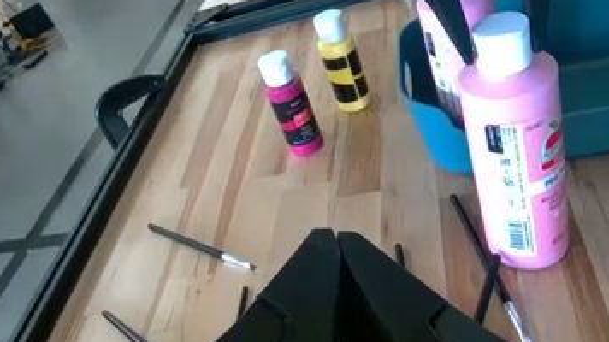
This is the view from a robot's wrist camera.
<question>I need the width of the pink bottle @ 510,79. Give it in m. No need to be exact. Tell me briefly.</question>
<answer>roughly 0.05 m</answer>
